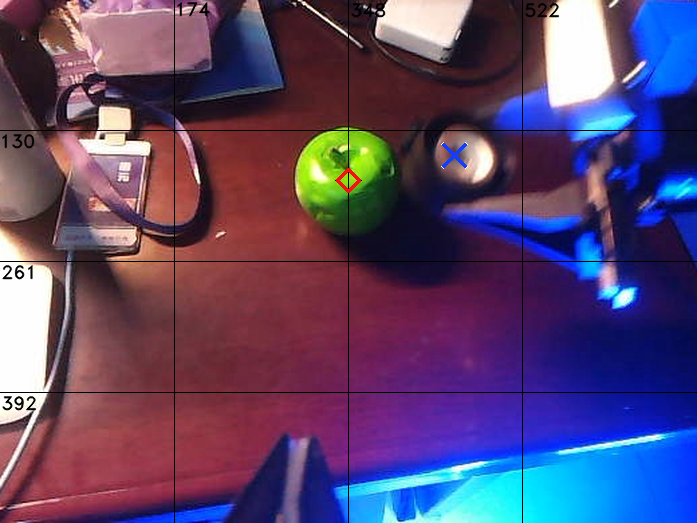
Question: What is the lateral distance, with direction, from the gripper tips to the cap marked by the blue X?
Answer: 6.4cm to the right

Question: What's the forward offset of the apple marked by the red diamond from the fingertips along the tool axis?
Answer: 32.5cm

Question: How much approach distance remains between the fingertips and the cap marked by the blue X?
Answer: 25.8cm

